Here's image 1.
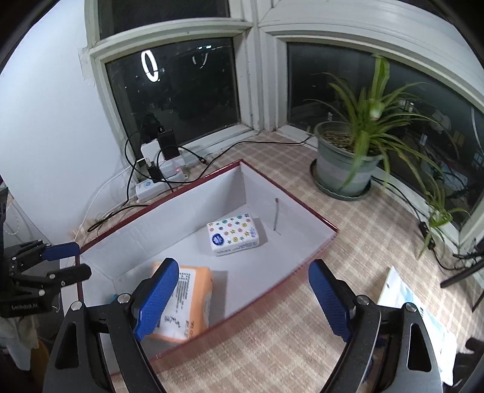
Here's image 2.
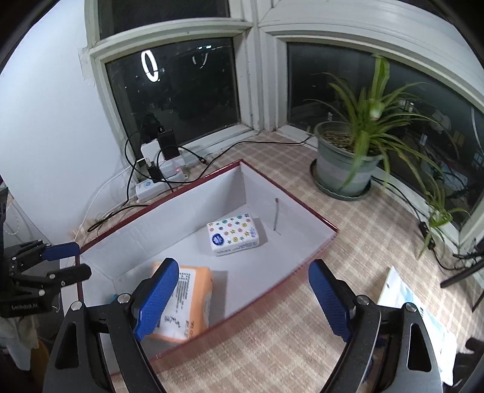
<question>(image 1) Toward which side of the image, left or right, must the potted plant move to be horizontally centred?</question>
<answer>left</answer>
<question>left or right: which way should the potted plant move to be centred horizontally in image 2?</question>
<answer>left</answer>
